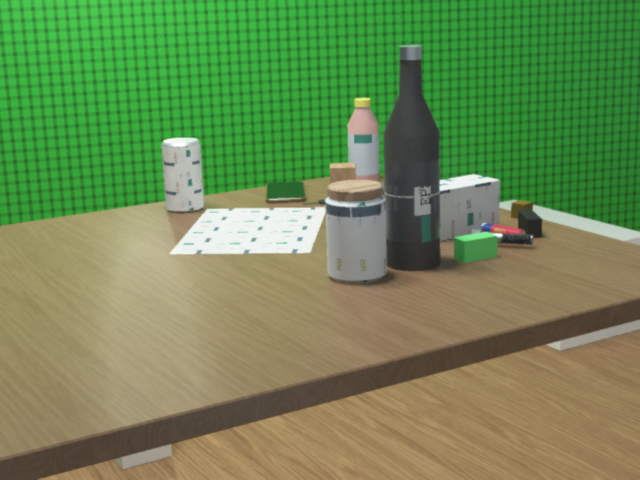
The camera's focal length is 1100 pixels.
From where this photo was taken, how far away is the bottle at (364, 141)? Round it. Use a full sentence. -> Relative to the camera, the bottle at (364, 141) sits at a depth of 2.1 metres.
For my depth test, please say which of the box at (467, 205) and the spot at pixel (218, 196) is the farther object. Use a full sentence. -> Depth comparison of the box at (467, 205) and the spot at pixel (218, 196): the farther is the spot at pixel (218, 196).
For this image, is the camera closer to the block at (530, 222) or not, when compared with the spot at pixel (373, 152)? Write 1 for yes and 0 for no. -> 1
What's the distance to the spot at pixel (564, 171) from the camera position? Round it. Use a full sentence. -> The z-distance from the camera to the spot at pixel (564, 171) is 4.5 metres.
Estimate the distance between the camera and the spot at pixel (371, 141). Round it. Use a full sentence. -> From where the picture was taken, the spot at pixel (371, 141) is about 2.1 metres away.
